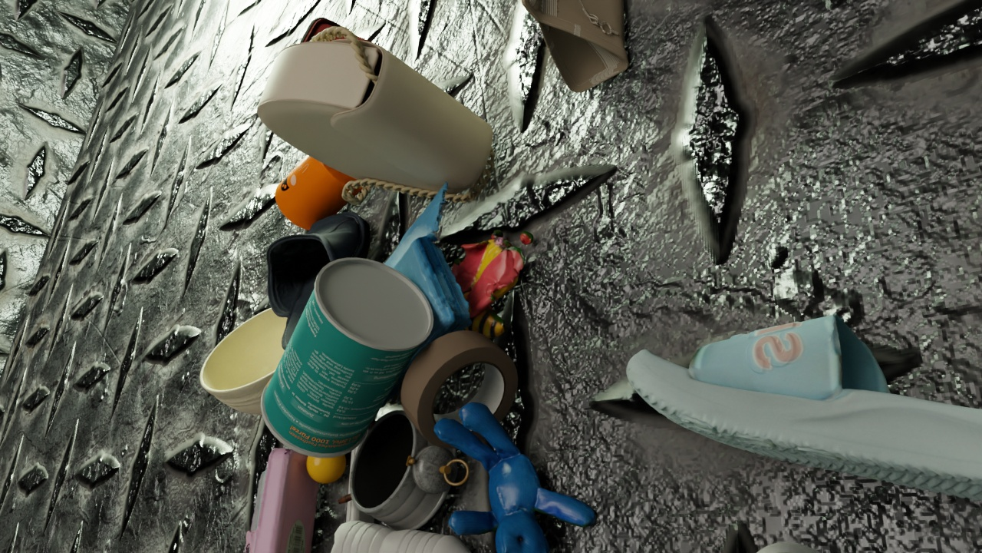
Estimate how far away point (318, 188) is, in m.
0.878
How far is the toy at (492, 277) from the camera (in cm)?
63.9
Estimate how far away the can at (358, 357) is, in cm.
59.6
